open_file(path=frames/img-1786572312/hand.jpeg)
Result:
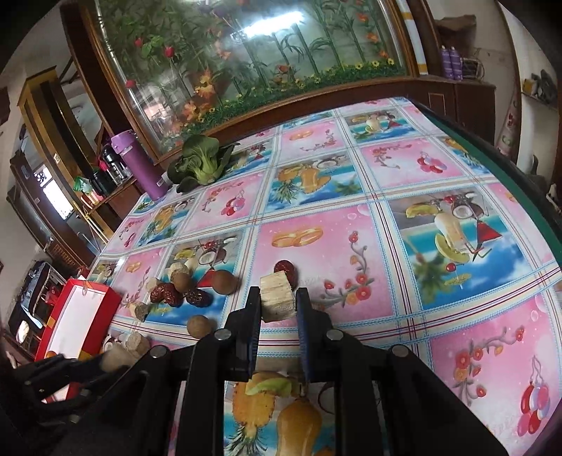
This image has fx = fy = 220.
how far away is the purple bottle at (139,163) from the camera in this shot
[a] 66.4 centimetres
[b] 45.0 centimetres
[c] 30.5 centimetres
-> [b]
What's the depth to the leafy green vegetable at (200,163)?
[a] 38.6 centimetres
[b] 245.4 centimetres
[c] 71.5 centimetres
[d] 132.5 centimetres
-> [a]
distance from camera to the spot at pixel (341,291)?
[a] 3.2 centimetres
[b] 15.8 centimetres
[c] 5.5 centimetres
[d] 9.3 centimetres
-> [b]
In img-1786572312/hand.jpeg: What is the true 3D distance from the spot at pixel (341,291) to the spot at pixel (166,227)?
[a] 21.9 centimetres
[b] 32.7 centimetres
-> [b]
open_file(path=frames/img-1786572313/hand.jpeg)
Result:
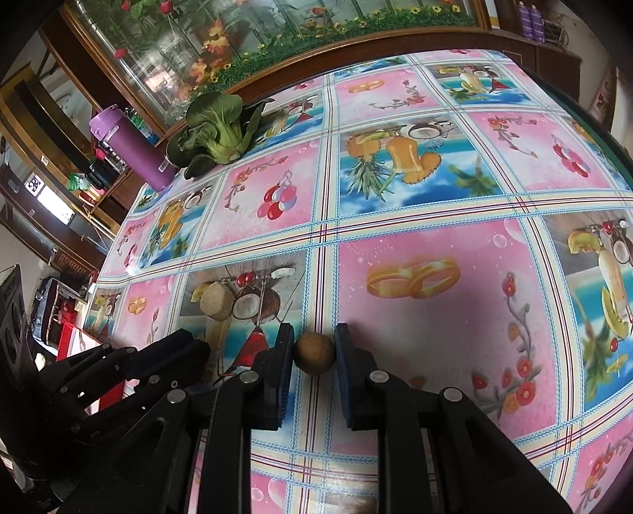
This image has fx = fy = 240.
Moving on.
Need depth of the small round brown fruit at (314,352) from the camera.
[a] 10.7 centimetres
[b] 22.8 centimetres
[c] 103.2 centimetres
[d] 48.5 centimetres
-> [a]
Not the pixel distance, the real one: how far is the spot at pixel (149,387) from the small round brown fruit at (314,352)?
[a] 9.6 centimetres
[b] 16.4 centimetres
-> [a]
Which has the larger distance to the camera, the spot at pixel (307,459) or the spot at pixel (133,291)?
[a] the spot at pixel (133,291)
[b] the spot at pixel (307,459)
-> [a]
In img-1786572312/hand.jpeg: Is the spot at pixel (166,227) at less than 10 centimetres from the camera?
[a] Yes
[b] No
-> [b]
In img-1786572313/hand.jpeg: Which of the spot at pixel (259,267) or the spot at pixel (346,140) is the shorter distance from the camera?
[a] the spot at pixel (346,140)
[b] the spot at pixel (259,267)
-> [b]
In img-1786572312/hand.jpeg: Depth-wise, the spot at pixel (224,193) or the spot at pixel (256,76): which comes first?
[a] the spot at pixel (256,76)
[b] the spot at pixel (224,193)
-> [b]
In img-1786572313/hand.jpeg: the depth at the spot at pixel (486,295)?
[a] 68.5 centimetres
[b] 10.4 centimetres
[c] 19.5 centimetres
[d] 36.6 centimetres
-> [b]
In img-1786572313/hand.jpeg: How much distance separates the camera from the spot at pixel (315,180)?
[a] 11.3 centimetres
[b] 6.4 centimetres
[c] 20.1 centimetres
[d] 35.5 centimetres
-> [c]
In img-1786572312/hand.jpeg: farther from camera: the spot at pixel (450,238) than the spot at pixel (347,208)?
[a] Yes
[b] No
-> [b]
